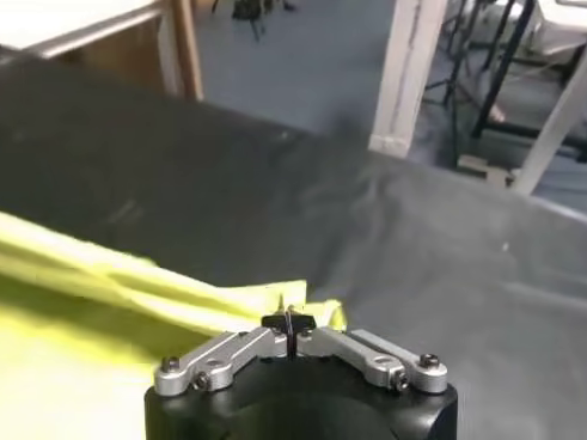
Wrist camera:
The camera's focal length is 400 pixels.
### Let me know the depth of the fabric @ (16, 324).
292mm

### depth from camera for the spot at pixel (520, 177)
1333mm

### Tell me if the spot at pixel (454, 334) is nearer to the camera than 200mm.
No

